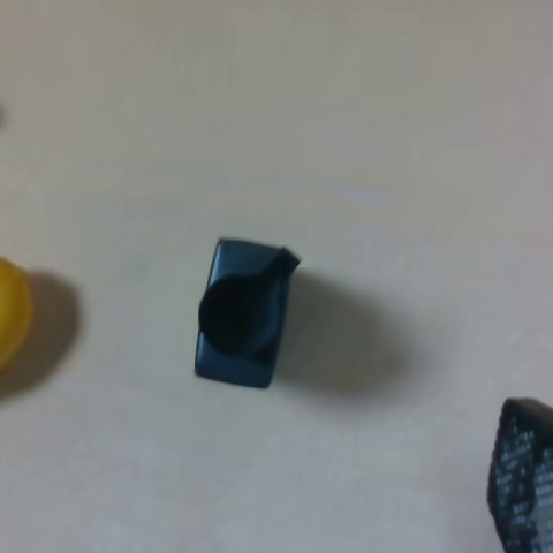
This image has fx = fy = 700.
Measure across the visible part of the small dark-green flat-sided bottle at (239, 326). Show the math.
Physical span ≈ 6.2 cm
Edges: (227, 383), (258, 243)
Span in the image = sqrt((258 - 227)^2 + (383 - 243)^2) = 143 px
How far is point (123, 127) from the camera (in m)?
0.414
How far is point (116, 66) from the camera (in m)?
0.418
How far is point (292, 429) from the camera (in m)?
0.394
